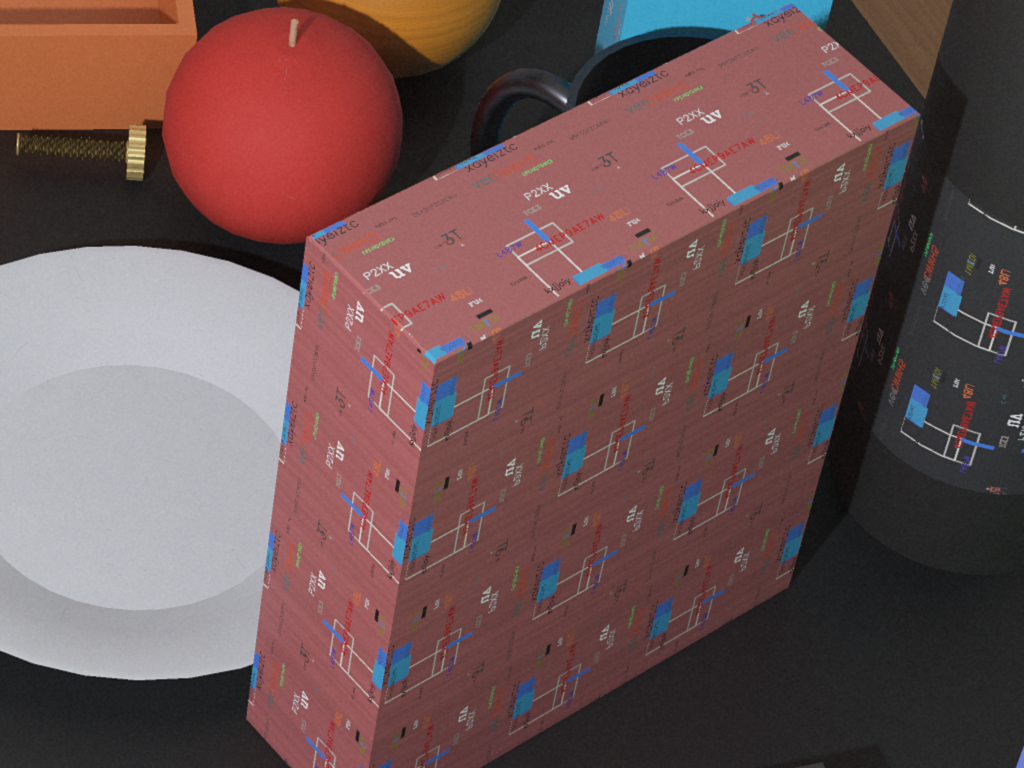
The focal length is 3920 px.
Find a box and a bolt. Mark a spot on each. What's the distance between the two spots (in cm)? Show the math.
Box: at (569, 401), depth: about 108.2 cm
Bolt: at (92, 149), depth: about 134.3 cm
Offset in the image plane: about 18.1 cm
Depth offset = 134.3 - 108.2 = 26.1 cm
Total distance = sqrt(offset in the image plane^2 + depth offset^2) = sqrt(18.1^2 + 26.1^2) = 31.8 cm
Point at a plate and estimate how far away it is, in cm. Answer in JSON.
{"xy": [138, 458], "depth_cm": 126.0}
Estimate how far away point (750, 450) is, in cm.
117.8
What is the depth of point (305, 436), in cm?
109.3
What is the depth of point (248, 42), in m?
1.30
